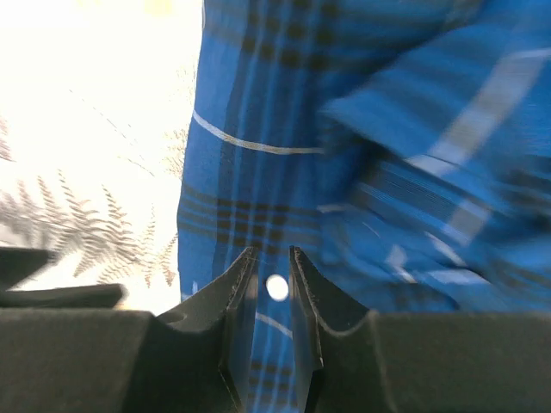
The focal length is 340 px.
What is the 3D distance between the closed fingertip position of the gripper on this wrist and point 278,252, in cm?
4.2

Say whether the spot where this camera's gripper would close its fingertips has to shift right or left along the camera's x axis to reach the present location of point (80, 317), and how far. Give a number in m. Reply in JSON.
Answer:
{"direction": "left", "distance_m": 0.018}

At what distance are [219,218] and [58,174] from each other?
0.438 ft

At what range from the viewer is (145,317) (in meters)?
0.034

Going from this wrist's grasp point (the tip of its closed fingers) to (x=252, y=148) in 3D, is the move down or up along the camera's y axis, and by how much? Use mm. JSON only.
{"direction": "up", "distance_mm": 50}

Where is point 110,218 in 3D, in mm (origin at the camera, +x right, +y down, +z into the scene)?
(-119, 6, 242)

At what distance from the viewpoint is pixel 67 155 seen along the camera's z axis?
22.8 centimetres

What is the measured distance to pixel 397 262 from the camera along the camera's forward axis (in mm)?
170

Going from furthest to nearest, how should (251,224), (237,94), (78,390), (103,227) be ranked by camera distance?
(103,227)
(251,224)
(237,94)
(78,390)

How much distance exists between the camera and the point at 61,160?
0.230 meters

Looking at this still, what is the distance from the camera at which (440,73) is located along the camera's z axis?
136 mm

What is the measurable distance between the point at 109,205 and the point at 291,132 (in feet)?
0.486

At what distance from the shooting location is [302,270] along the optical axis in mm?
110

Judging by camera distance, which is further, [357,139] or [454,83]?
[357,139]

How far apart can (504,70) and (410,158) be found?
47 mm

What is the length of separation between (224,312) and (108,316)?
1.74 inches

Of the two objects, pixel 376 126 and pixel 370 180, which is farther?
pixel 370 180

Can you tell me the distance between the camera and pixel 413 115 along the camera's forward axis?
0.468 ft

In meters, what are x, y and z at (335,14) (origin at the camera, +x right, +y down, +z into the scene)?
(0.025, -0.081, 0.138)

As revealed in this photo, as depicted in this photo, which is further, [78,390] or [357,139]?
[357,139]

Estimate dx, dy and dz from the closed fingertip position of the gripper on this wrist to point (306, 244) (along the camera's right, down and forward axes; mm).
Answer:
(18, 0, 38)

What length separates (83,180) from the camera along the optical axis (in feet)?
0.766

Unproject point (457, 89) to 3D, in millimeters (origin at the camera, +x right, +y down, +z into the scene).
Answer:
(74, -49, 136)

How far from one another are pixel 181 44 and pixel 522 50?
0.161 metres

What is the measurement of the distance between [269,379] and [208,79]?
0.603 ft

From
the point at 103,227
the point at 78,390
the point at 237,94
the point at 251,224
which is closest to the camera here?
the point at 78,390

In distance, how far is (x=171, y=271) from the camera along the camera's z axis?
252 millimetres
